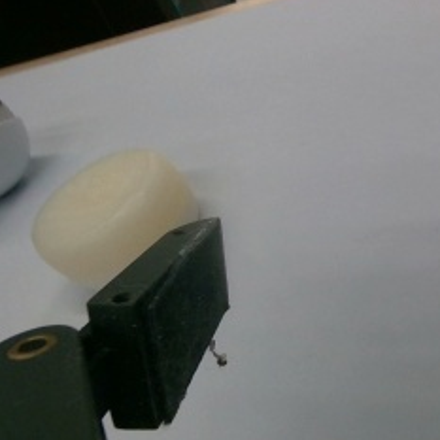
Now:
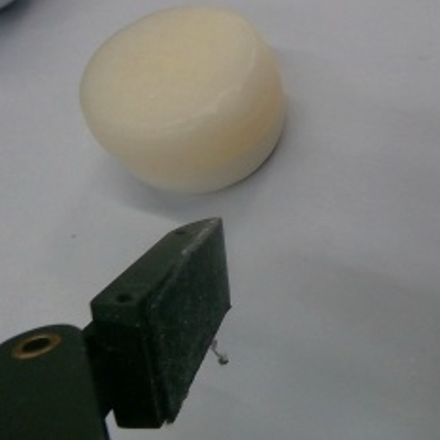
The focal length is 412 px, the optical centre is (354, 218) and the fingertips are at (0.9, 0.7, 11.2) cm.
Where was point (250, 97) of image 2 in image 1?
[154, 198]
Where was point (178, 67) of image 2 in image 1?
[100, 192]
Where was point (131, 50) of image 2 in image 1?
[68, 191]
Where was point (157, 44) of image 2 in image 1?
[87, 182]
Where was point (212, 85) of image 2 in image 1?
[123, 197]
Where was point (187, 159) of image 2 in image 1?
[110, 255]
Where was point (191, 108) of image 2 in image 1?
[108, 216]
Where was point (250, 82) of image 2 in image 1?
[153, 187]
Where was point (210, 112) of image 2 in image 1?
[121, 215]
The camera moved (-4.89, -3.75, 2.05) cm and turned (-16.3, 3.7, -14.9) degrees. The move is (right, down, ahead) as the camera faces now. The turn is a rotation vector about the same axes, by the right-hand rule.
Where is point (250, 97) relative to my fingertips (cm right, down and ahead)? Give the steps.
Match in image 1: (154, 198)
Lens distortion: small
With the camera's turn undone = (154, 198) rotated by (16.3, -3.7, 14.9) degrees = (133, 12)
Disparity in x = 133 − 250 = -117 px
Pixels from centre = 133 − 354 = -221 px
Depth = (focal length × move right − pixels from centre × move ahead) / disparity = (412 × (-4.89) − (-221) × 2.05) / (-117) = (-2014.68 − (-453.05)) / (-117) = -1561.63 / (-117) = 13.3 cm
Right of the camera = (x − centre x) × depth / focal length = (250 − 354) × 13.3 / 412 = -3.4 cm
Down from the camera = (y − centre y) × depth / focal length = (97 − 218) × 13.3 / 412 = -3.9 cm
From the fingertips = (right, down, depth) − fingertips = (-3.4, -3.9, 13.3) − (0.9, 0.7, 11.2) = (-4.3, -4.6, 2.1) cm
Would the fingertips close on that exact spot? no
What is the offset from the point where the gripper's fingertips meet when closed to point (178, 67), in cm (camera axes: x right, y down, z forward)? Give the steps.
Match in image 1: (100, 192)
Lens distortion: small
With the camera's turn undone = (100, 192) rotated by (16.3, -3.7, 14.9) degrees = (71, -14)
Disparity in x = 71 − 178 = -107 px
Pixels from centre = 71 − 354 = -283 px
Depth = (focal length × move right − pixels from centre × move ahead) / disparity = (412 × (-4.89) − (-283) × 2.05) / (-107) = (-2014.68 − (-580.15)) / (-107) = -1434.53 / (-107) = 13.4 cm
Right of the camera = (x − centre x) × depth / focal length = (178 − 354) × 13.4 / 412 = -5.7 cm
Down from the camera = (y − centre y) × depth / focal length = (67 − 218) × 13.4 / 412 = -4.9 cm
From the fingertips = (right, down, depth) − fingertips = (-5.7, -4.9, 13.4) − (0.9, 0.7, 11.2) = (-6.6, -5.6, 2.2) cm
Would the fingertips close on that exact spot? no
